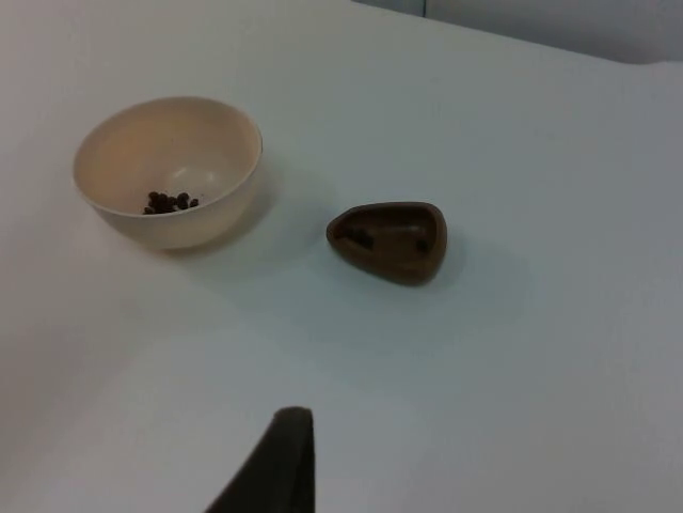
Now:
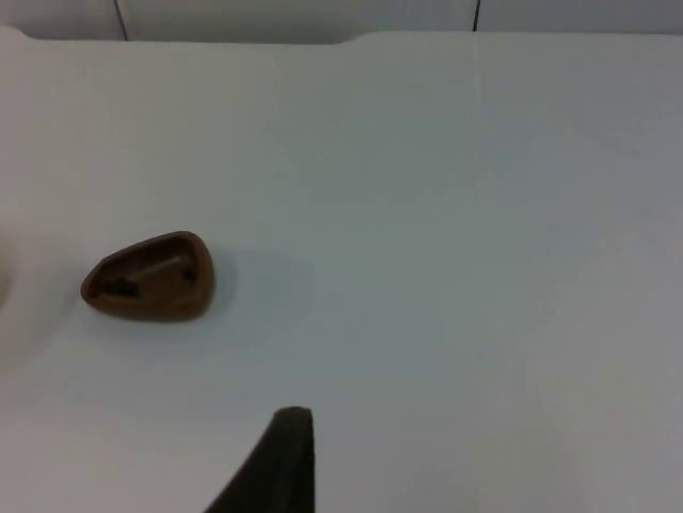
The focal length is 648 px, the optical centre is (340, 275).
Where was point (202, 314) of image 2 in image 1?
[423, 285]
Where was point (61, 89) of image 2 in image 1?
[356, 50]
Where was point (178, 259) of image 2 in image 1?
[417, 228]
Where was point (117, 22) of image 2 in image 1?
[421, 5]
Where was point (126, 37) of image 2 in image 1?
[424, 15]
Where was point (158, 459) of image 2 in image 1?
[351, 396]
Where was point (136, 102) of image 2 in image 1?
[418, 76]
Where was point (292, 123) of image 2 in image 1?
[562, 131]
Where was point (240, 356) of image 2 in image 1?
[447, 334]
